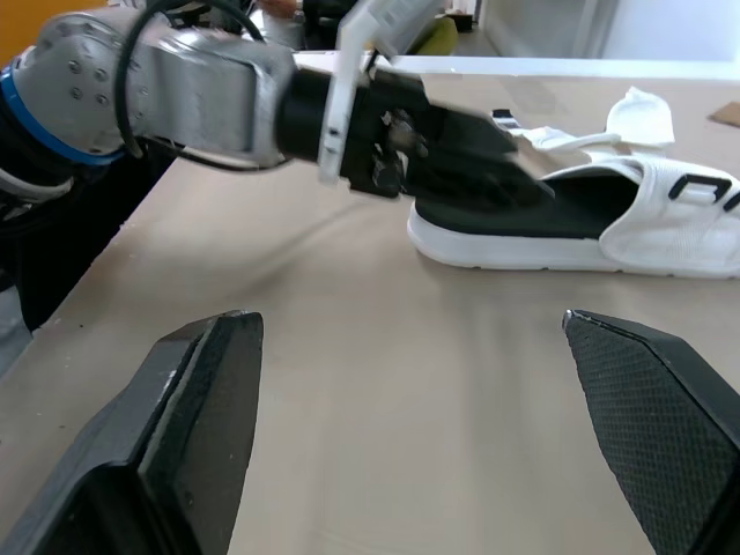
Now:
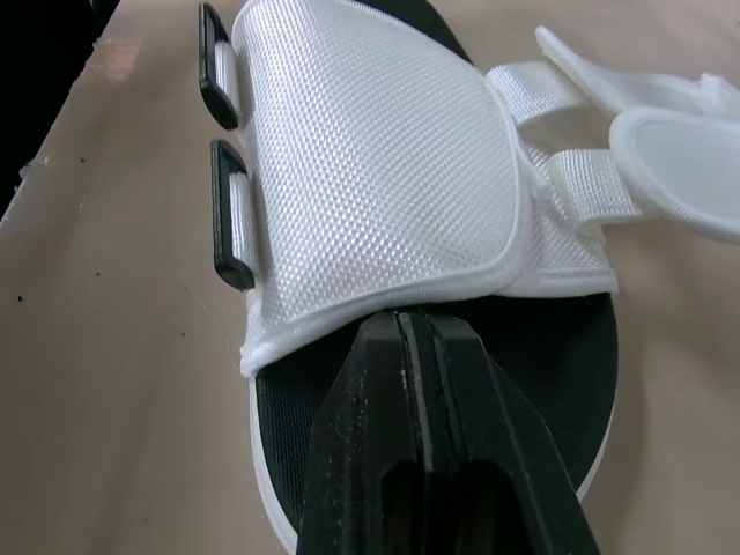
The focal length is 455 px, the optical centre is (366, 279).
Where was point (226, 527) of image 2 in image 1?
out of view
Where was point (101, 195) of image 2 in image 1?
[92, 351]
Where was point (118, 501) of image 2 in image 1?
out of view
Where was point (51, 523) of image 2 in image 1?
out of view
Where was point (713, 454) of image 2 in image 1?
out of view
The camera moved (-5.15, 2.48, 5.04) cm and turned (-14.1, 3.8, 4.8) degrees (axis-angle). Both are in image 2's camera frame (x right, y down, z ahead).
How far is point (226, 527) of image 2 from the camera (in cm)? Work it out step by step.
In image 1: out of view, so can't triangulate
Depth by eye ≈ 10.6 cm
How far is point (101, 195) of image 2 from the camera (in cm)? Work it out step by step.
In image 1: (92, 351)
Lens distortion: small
With the camera's turn undone = (92, 351) rotated by (14.1, -3.8, -4.8) degrees = (56, 264)
Disparity in y = 264 − 195 = 69 px
Pixels from centre = 264 − 279 = -15 px
Depth = (focal length × move down − pixels from centre × move ahead) / disparity = (455 × 2.48 − (-15) × 5.04) / 69 = (1128.4 − (-75.6)) / 69 = 1204 / 69 = 17.4 cm
